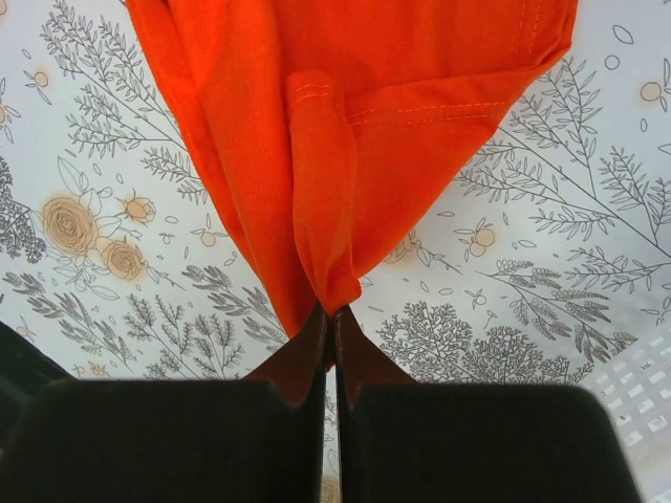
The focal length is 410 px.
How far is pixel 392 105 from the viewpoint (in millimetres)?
190

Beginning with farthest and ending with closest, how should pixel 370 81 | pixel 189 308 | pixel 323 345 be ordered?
pixel 189 308
pixel 370 81
pixel 323 345

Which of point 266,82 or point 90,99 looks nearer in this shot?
point 266,82

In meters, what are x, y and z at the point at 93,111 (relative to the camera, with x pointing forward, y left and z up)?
(0.237, 0.141, 0.084)

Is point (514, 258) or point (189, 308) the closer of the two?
point (514, 258)

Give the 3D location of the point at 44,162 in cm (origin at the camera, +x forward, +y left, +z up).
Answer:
(25.4, 18.2, 5.8)

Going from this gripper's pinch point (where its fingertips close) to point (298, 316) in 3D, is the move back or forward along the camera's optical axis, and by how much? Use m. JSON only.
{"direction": "forward", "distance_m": 0.019}

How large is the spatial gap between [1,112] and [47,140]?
32 millimetres

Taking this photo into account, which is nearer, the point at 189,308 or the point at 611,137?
the point at 611,137

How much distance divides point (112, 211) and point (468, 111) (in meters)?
0.215

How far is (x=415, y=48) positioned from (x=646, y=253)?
0.155 metres

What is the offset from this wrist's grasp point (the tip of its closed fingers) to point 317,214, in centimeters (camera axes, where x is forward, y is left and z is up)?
(0.3, 0.6, 3.5)

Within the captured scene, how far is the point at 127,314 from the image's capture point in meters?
0.281

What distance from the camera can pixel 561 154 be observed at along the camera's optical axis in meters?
0.200

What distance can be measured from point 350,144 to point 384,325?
0.120 meters

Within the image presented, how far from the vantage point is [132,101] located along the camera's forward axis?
23.1 centimetres

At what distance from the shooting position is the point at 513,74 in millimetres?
182

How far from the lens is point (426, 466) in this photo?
30mm

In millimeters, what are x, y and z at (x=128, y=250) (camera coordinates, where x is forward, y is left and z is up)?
(264, 134, 3)

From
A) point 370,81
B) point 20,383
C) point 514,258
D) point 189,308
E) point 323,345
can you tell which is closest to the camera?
point 323,345

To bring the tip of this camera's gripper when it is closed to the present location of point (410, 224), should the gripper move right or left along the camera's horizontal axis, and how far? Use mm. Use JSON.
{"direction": "right", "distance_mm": 36}

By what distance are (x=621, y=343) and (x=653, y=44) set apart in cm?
15.0

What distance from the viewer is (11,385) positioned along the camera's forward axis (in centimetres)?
32.5

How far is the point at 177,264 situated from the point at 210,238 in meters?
0.030

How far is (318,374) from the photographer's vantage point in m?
0.082

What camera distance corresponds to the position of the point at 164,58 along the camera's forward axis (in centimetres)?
18.8

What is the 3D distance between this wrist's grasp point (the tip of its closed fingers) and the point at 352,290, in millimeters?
10
